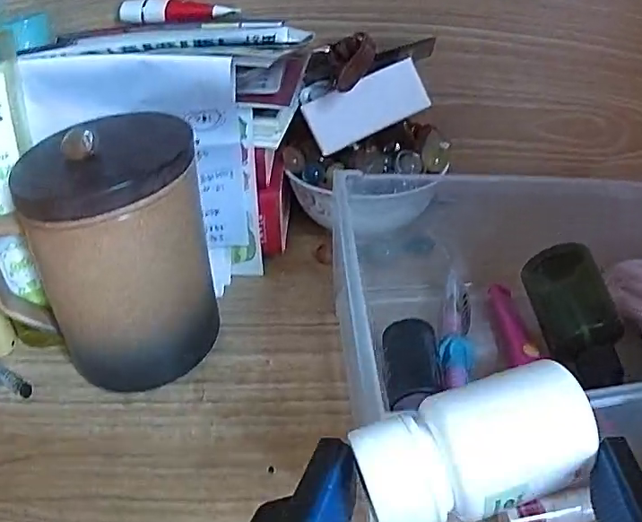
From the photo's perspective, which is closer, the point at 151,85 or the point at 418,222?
the point at 151,85

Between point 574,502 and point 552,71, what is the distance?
0.307 meters

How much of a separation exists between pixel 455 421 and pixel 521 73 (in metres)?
0.336

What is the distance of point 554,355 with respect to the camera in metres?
0.250

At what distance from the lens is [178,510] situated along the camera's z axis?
0.211 m

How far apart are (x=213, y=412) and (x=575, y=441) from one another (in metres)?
0.193

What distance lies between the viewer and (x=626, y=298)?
0.263 metres

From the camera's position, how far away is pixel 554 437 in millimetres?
95

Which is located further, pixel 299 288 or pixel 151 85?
pixel 299 288

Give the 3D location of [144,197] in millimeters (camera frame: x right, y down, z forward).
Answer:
(-71, -25, 211)

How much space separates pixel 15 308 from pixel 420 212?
22.5 centimetres

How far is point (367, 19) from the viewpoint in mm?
353

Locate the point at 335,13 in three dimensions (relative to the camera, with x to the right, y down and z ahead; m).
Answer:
(0.002, -0.167, 0.351)

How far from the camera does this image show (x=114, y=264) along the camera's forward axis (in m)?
0.218

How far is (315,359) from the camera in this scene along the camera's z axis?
0.921 feet

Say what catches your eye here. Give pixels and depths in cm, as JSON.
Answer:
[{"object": "white bottle", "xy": [484, 441], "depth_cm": 9.6}]

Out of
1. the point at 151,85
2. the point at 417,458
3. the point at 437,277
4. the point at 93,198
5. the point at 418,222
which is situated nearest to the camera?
the point at 417,458

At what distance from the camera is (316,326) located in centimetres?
30.0
